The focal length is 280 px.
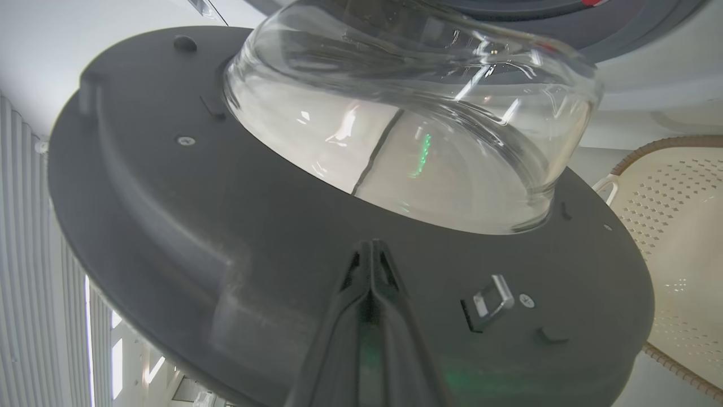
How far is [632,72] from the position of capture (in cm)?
26.2

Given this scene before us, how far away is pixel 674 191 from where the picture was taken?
1.147 ft

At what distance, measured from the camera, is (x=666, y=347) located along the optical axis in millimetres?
297

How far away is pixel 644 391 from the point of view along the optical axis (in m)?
0.399

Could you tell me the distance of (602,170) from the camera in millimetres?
582

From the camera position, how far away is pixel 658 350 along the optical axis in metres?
0.294

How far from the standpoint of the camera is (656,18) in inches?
8.88

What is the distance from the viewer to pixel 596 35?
27.7cm
